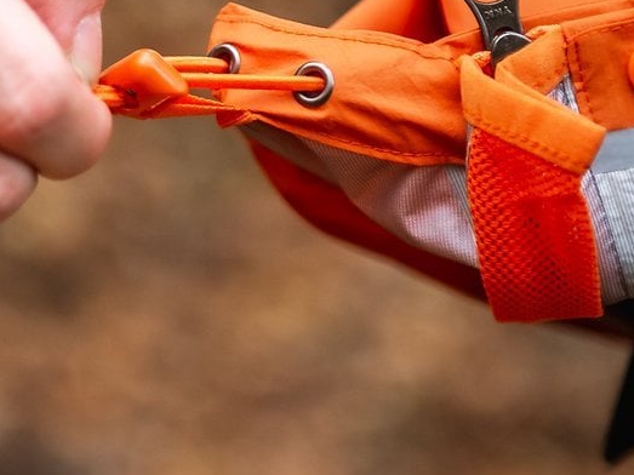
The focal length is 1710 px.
The longest side of the orange velcro tab near (529, 200) is approximately 5.6 cm.
For the orange velcro tab near (529, 200), the width is 2.2 cm.
The orange velcro tab near (529, 200) and the elastic drawstring cord near (183, 75) sit about 7.5 cm from each other.
